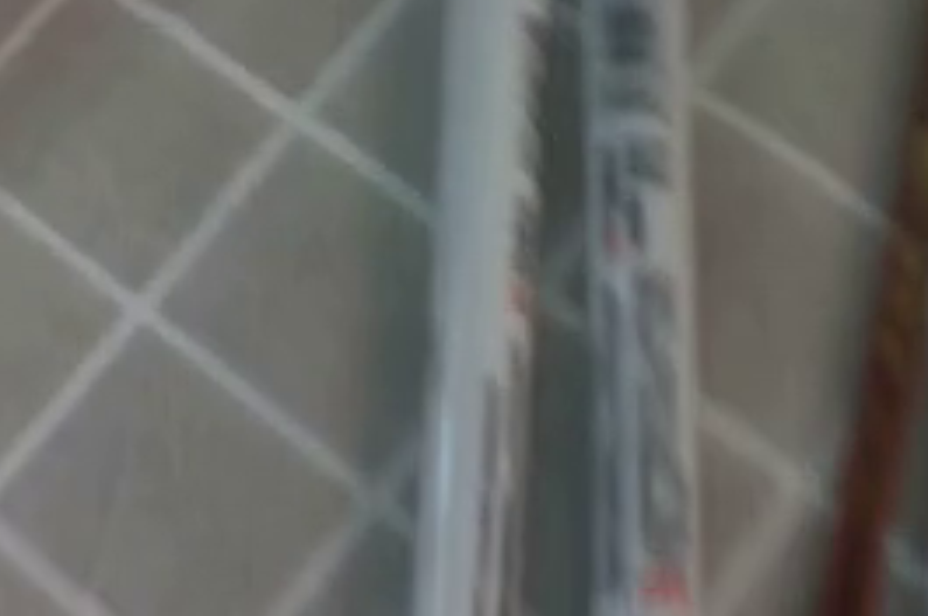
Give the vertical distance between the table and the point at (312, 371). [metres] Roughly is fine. 0.00
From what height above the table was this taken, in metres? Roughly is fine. 0.30
